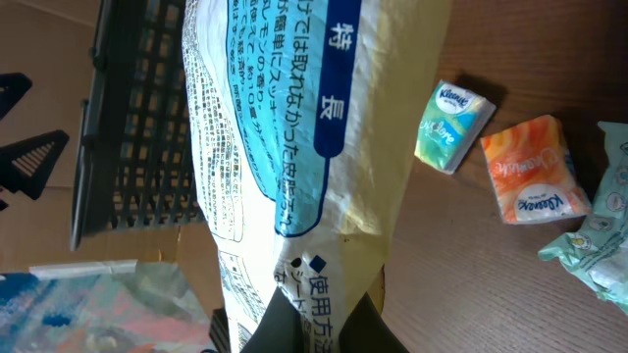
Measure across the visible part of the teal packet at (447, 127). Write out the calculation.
True size ≈ 7.2 cm
Endpoints: (428, 163), (469, 91)
Size in the image = √((469 − 428)² + (163 − 91)²) = 83 px
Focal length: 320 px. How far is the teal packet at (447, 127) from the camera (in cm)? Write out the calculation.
Distance = focal length × true size ÷ size in the image = 320 × 7.2 ÷ 83 = 27.8 cm
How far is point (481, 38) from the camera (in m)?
0.300
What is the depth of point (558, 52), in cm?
25.0
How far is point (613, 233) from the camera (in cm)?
19.3
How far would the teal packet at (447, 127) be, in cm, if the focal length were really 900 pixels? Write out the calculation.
Distance = focal length × true size ÷ size in the image = 900 × 7.2 ÷ 83 = 78.1 cm
